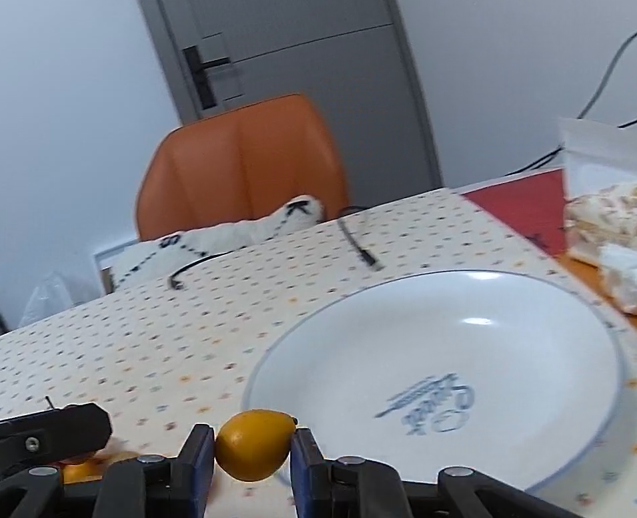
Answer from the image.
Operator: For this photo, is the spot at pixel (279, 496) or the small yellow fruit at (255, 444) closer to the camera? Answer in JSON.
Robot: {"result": "small yellow fruit at (255, 444)"}
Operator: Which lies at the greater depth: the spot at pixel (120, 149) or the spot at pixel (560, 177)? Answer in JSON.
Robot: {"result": "spot at pixel (120, 149)"}
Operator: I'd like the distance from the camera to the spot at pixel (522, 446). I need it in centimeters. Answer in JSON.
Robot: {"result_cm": 22.6}
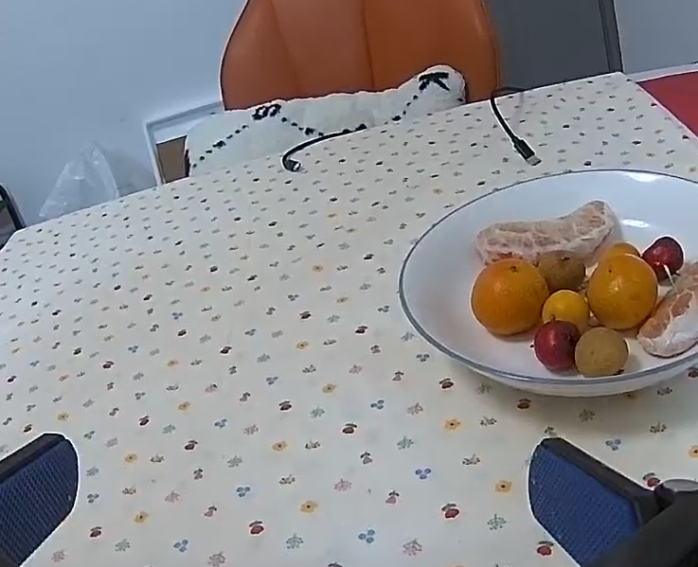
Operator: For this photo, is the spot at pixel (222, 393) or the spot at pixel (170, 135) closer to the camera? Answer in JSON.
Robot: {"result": "spot at pixel (222, 393)"}
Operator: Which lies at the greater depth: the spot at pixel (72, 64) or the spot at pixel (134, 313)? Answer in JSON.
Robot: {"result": "spot at pixel (72, 64)"}
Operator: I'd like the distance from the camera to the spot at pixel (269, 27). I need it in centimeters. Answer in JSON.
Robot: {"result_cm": 113.9}
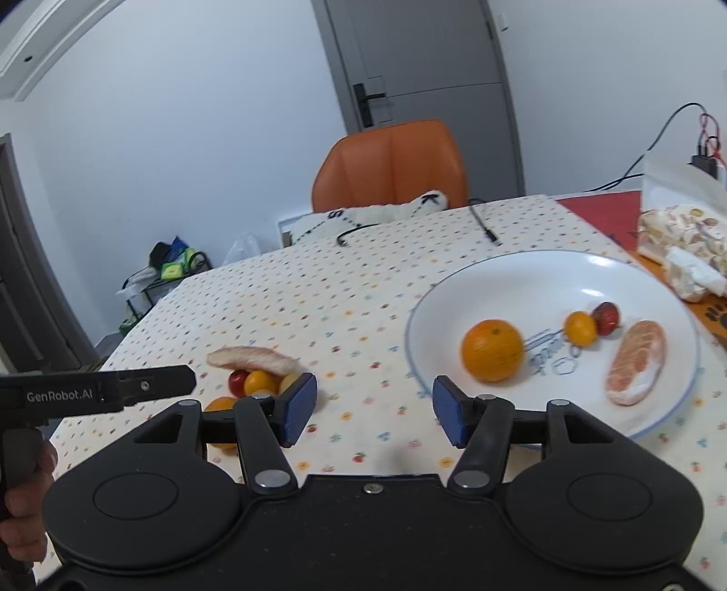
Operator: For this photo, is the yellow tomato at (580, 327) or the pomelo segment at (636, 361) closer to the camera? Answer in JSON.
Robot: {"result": "pomelo segment"}
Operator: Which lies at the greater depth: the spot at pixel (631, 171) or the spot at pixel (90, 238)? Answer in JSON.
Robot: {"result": "spot at pixel (90, 238)"}
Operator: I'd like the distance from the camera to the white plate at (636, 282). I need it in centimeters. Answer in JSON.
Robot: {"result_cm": 21.1}
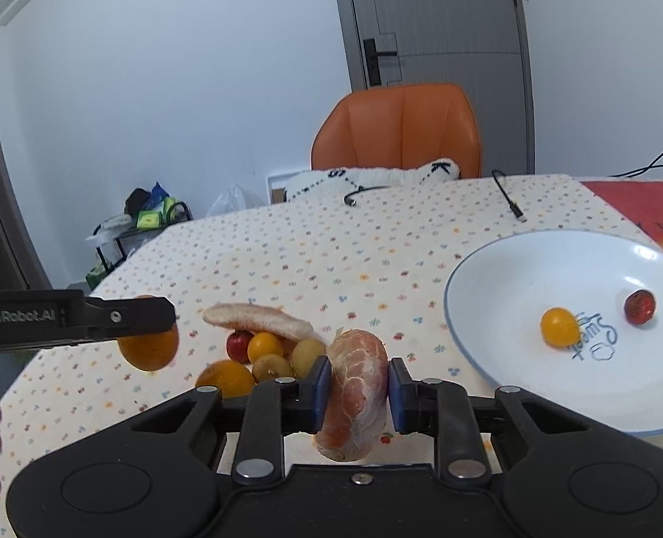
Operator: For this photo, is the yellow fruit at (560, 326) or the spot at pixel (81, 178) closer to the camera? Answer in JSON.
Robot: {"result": "yellow fruit at (560, 326)"}
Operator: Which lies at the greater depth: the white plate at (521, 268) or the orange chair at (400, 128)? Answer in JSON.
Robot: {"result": "orange chair"}
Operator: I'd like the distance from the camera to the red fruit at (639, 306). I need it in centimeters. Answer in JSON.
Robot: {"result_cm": 18.0}
